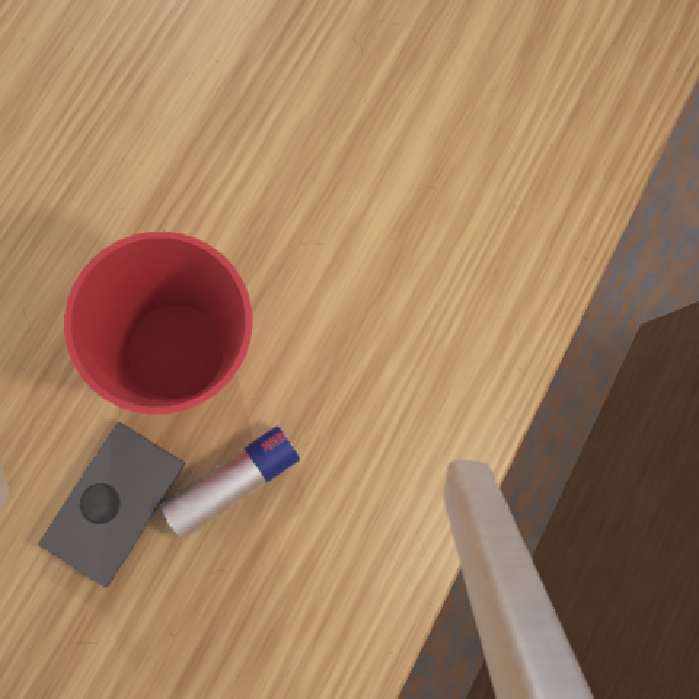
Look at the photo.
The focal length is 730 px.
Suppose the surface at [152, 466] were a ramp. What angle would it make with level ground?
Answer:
0 deg
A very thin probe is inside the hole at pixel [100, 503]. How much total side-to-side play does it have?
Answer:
0.020 m
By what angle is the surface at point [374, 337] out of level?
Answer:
0 deg
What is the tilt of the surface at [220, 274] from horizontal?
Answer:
80 deg
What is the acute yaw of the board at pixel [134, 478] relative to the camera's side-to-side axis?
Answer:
60 deg
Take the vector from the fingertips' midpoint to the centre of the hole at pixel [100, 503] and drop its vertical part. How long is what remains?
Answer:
0.070 m
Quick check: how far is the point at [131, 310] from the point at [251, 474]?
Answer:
0.101 m
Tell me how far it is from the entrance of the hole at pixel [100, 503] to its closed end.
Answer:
0.008 m
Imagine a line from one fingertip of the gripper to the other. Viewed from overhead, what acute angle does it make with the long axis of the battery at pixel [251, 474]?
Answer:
35 deg
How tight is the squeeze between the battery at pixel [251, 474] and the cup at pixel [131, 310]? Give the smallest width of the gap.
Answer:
0.032 m
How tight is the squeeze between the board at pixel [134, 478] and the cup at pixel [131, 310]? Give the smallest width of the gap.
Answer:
0.016 m
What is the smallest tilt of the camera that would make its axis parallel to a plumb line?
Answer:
13 deg
